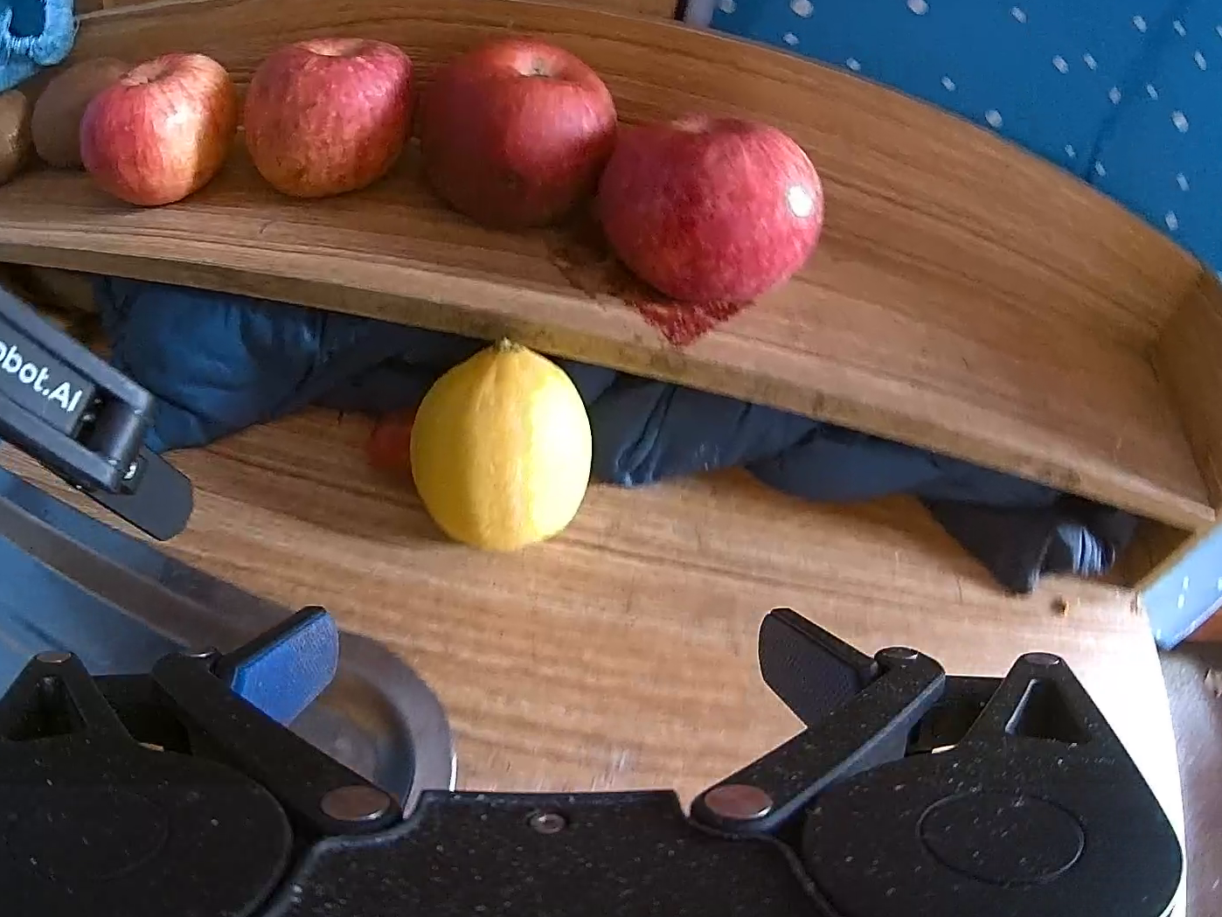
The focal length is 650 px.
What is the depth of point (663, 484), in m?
0.241
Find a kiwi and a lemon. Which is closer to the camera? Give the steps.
Kiwi: pixel (61, 105), depth: about 19.9 cm
Lemon: pixel (498, 444), depth: about 17.7 cm
Comparison: 17.7 < 19.9
Answer: lemon
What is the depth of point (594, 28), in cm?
20.7
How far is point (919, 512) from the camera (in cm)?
24.7
